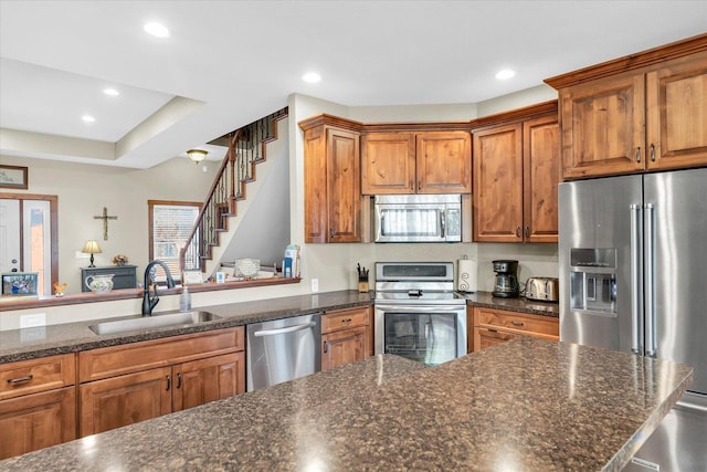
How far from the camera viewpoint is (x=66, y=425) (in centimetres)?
204

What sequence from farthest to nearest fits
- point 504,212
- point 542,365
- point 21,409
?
1. point 504,212
2. point 21,409
3. point 542,365

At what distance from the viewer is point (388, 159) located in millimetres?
3660

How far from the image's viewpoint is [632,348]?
237cm

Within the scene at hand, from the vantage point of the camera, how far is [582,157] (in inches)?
104

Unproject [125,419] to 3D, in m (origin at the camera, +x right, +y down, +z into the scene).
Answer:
(-1.22, 0.98, 2.20)

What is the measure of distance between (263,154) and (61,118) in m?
2.58

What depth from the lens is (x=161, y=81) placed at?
3.30 meters

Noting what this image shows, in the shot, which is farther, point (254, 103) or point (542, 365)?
point (254, 103)

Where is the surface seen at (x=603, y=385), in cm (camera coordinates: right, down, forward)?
(65, 39, 107)

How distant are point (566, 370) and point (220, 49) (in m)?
2.70

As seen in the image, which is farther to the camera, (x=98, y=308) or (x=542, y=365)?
(x=98, y=308)

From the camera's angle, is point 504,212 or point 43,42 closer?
point 43,42

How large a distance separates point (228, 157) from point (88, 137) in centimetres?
228

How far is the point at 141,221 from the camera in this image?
7410 mm

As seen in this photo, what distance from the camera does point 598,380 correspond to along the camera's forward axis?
1106 mm

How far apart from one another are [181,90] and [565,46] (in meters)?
2.98

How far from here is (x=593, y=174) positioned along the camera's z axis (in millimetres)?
2596

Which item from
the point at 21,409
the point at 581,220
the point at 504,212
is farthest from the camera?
the point at 504,212

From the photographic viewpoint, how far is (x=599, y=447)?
0.74 metres

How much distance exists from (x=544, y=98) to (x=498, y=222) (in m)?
1.08

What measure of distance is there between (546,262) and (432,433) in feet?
10.1

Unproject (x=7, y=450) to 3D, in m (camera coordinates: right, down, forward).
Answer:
(-1.59, 0.98, 1.88)
